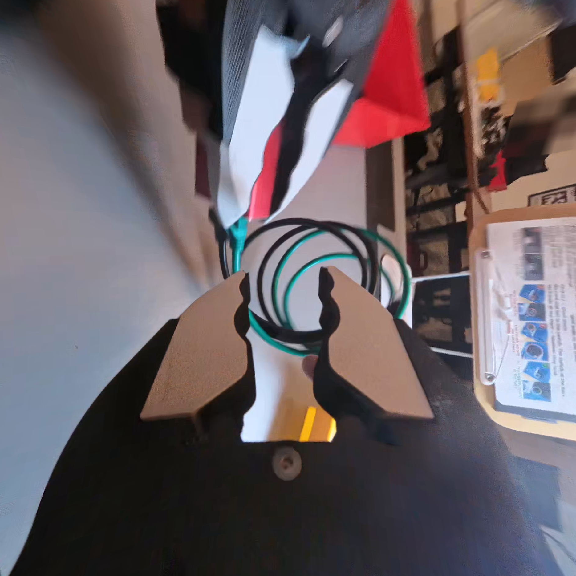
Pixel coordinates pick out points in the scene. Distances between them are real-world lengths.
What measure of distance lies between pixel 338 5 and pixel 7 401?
10.02 inches

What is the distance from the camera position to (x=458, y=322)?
1.447 metres

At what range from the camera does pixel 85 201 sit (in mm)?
170

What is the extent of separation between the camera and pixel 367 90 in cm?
44.3

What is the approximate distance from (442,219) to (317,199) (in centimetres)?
406.8

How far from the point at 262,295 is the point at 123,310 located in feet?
0.415

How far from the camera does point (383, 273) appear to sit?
19.37 inches

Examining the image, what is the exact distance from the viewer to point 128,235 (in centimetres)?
18.7

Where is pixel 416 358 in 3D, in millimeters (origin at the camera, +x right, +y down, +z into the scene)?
(40, 22, 77)

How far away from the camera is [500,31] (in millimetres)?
3528

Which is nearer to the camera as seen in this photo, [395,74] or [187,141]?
[187,141]

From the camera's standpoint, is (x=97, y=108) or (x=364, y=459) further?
(x=97, y=108)

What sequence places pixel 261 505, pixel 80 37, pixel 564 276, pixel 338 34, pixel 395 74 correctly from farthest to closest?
1. pixel 395 74
2. pixel 564 276
3. pixel 80 37
4. pixel 338 34
5. pixel 261 505

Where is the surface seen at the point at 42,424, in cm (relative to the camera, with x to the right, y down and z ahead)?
(-14.7, 8.2, 14.9)

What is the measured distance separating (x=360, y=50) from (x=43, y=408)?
26.7 centimetres

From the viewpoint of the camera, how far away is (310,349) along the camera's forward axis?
214mm

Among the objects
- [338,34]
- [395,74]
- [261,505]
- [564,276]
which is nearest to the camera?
[261,505]

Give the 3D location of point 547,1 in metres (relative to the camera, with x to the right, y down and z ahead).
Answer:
(0.073, -0.080, 0.070)

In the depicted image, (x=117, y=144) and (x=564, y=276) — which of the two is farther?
(x=564, y=276)

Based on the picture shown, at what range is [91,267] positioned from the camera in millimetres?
170

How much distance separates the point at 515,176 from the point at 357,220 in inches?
92.98

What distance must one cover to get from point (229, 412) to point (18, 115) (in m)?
0.217

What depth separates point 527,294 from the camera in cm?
37.7
